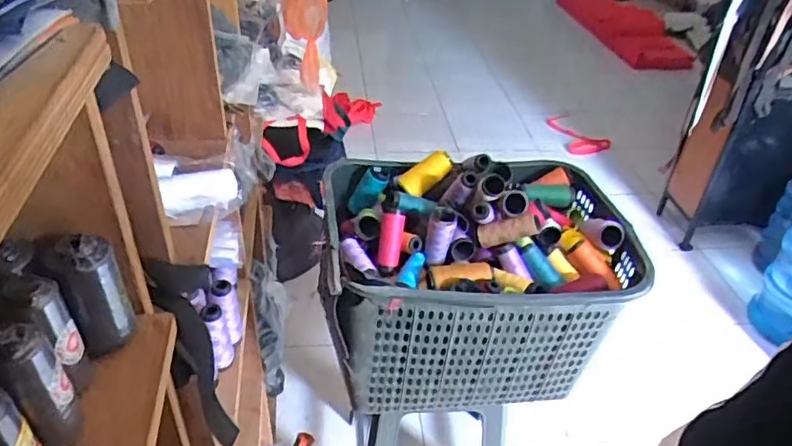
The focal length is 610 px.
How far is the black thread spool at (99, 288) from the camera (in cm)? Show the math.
Edge pixels: (74, 233), (113, 350)
Actual span: about 10.8 cm
Apparent span = sqrt((113 - 74)^2 + (350 - 233)^2) = 123 px
Depth = focal length * actual span / apparent span = 610 * 10.8 / 123 = 53.6 cm
